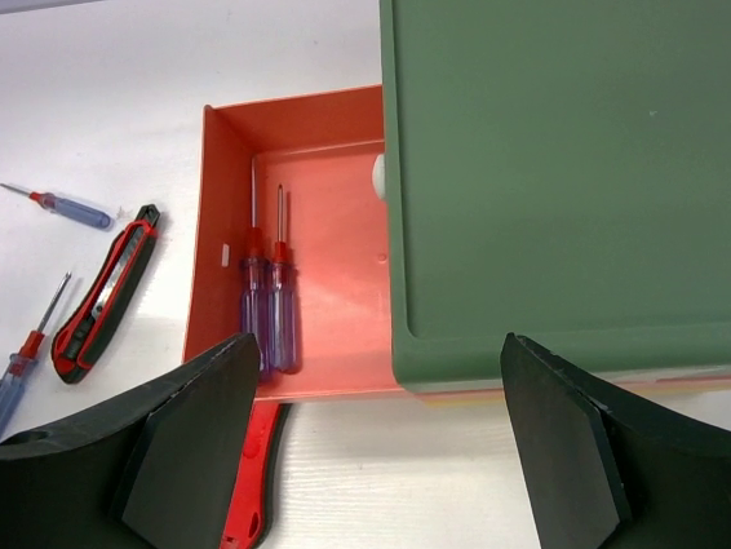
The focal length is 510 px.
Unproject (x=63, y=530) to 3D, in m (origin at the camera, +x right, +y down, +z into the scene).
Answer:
(-0.037, 0.031, 0.062)

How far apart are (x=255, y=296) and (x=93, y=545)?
26.0 centimetres

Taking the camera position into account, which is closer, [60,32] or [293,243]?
[293,243]

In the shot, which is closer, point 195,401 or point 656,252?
point 195,401

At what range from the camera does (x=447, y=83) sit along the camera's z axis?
7.87 inches

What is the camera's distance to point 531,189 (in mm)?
182

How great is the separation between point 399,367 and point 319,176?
216mm

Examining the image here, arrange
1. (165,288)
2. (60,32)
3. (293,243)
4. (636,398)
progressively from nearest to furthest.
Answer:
(636,398)
(293,243)
(165,288)
(60,32)

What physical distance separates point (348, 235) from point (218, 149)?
9.9 cm

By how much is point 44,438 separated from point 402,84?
17.5cm

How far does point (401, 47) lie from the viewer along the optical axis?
209 millimetres

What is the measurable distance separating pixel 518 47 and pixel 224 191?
0.200 metres

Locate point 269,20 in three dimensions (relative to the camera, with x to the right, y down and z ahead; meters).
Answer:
(-0.095, -0.252, 0.502)

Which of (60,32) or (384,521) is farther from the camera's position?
(60,32)

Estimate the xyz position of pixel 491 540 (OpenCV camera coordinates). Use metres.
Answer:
(0.085, 0.180, 0.341)

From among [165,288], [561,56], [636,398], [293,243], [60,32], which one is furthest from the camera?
[60,32]

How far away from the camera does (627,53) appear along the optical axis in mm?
191

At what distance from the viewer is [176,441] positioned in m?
0.093

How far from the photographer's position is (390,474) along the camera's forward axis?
363 millimetres

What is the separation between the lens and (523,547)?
336 millimetres

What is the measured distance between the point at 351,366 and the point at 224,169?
0.149 metres

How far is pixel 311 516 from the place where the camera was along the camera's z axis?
14.28 inches

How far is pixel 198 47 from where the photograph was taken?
50.6cm
